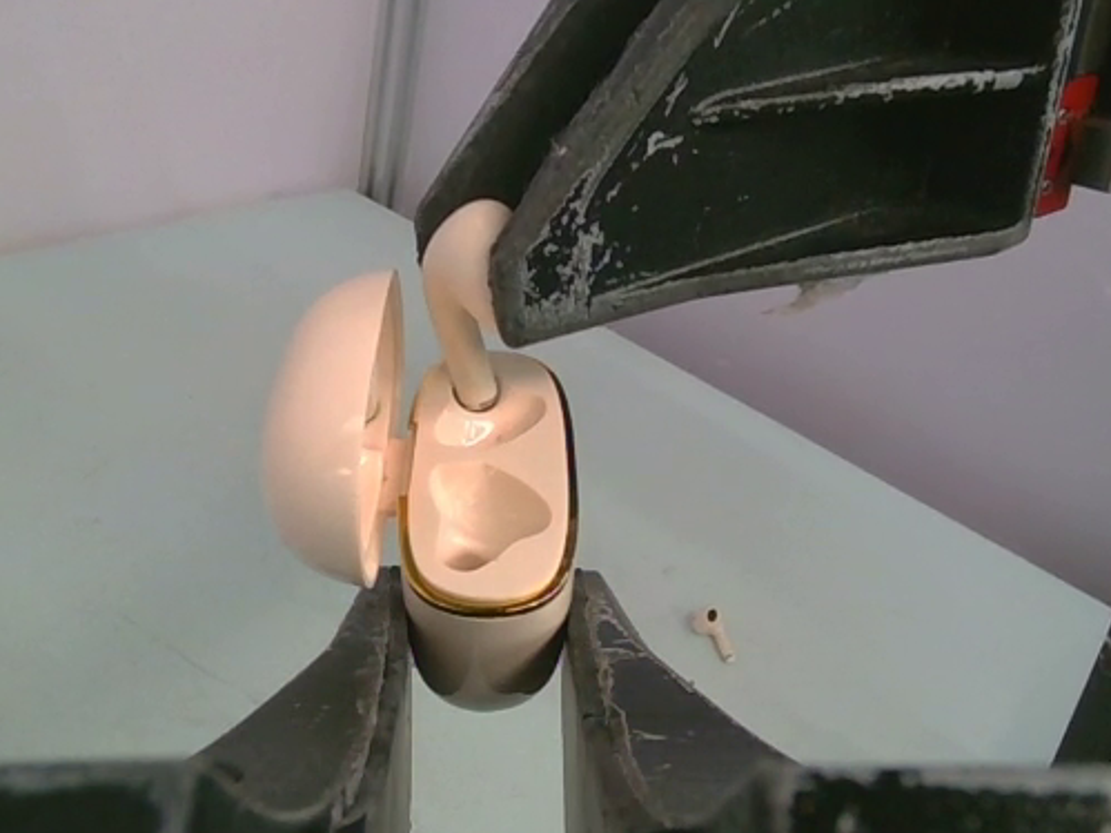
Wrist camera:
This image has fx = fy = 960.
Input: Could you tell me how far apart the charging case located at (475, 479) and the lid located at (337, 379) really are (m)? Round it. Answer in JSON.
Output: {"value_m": 0.02}
